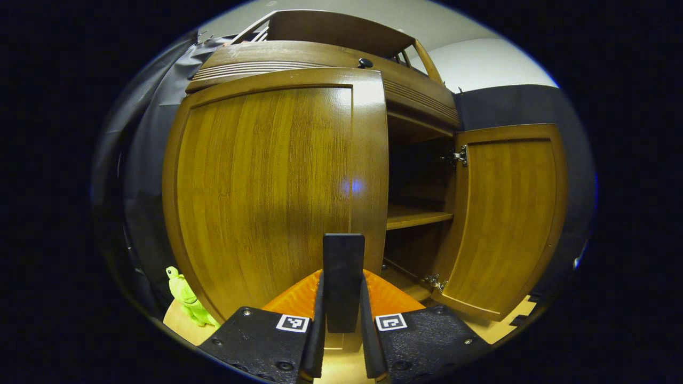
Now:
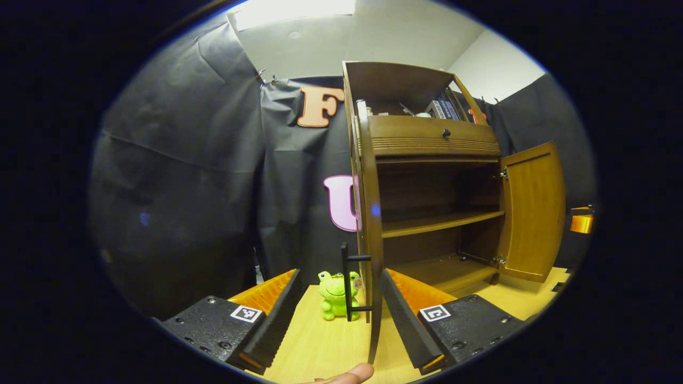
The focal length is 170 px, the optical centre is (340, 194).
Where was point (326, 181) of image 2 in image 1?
hidden
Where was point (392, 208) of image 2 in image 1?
hidden
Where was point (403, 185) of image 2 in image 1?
hidden
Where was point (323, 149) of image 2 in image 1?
hidden
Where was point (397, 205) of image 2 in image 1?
hidden
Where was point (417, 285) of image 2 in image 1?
on the gripper
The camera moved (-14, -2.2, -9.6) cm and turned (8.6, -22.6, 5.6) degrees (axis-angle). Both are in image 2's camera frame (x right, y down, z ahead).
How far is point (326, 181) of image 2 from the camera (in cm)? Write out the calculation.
Same point in image 1: hidden, so can't triangulate
Depth ≈ 75.0 cm
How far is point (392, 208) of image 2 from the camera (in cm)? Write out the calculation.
Same point in image 1: hidden, so can't triangulate
Depth ≈ 77.0 cm
